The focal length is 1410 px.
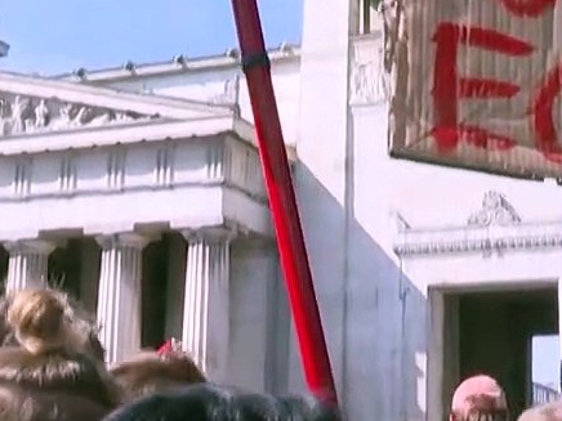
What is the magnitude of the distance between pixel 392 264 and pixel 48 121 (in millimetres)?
8369

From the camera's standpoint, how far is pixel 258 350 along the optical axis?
30035 mm

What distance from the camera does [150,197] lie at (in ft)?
99.8

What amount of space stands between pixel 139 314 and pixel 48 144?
4189mm

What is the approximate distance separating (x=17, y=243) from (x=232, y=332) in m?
5.36

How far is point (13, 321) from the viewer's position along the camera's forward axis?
307 cm

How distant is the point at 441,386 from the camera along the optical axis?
29154mm

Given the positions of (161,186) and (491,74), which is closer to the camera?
(491,74)

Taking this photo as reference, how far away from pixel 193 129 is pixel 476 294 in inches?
285

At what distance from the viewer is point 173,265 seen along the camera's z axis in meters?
33.8

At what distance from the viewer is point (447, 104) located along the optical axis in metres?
3.11

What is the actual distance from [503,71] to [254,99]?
0.57 m

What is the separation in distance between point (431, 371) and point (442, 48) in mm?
26136

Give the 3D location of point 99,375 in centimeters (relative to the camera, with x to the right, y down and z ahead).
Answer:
(-32, 30, 261)

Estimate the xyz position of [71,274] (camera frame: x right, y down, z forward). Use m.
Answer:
(-4.99, 1.56, 34.94)

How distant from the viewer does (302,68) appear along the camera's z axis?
31.9m

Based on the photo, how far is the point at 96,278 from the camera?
112 ft

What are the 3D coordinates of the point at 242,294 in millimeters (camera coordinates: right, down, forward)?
(-793, 1796, 30507)

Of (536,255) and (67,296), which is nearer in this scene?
(67,296)

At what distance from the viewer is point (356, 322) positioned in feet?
97.3
